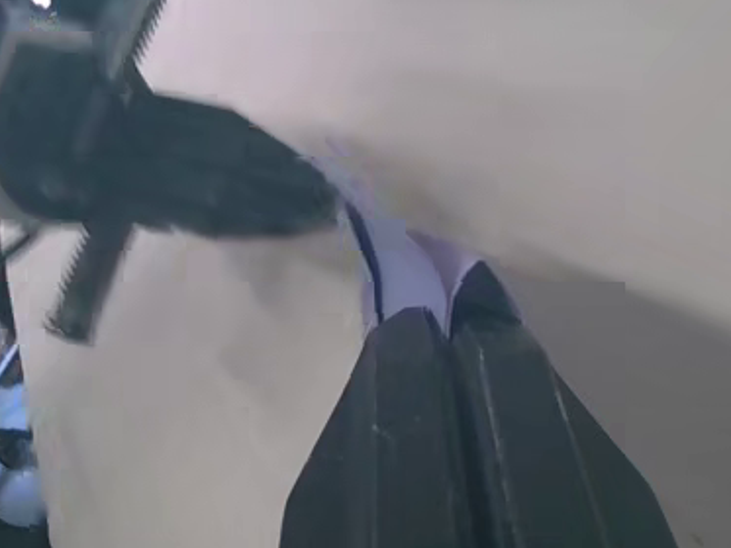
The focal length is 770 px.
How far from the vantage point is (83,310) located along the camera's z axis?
0.739 ft

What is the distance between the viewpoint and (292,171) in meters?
0.19

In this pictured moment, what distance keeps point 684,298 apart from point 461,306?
0.07m

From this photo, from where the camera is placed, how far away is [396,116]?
0.24 m

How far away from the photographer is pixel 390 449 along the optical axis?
0.07 metres

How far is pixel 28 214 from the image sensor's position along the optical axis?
0.22m

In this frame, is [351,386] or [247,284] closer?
[351,386]

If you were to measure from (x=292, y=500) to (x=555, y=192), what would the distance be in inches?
5.11

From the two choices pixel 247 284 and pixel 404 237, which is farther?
pixel 247 284

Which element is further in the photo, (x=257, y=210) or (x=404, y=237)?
(x=257, y=210)

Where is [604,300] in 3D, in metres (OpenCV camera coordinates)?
(0.048, 0.005, 0.154)

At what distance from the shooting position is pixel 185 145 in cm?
19.9

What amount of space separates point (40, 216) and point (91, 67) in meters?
0.04

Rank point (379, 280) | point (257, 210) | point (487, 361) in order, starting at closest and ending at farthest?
point (487, 361) → point (379, 280) → point (257, 210)

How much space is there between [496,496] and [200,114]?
16.2cm

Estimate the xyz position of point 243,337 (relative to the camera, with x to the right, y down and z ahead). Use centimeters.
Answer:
(-3.7, 1.9, 23.8)

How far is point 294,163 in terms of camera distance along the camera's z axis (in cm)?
19.3

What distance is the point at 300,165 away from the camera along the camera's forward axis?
0.19 meters

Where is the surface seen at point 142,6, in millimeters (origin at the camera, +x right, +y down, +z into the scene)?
(-63, -75, 212)

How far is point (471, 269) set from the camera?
10.8 centimetres

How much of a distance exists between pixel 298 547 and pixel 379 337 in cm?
2.6

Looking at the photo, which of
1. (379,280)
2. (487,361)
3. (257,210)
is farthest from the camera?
(257,210)
